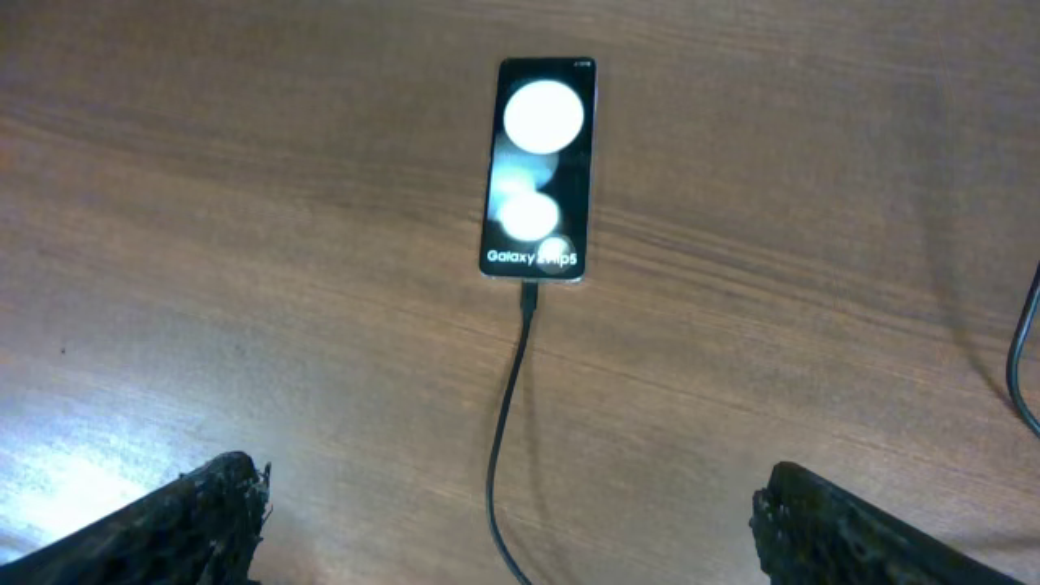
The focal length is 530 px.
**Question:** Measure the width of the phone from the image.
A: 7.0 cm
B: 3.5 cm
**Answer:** A: 7.0 cm

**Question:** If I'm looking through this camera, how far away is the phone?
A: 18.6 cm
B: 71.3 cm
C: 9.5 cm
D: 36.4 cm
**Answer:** D: 36.4 cm

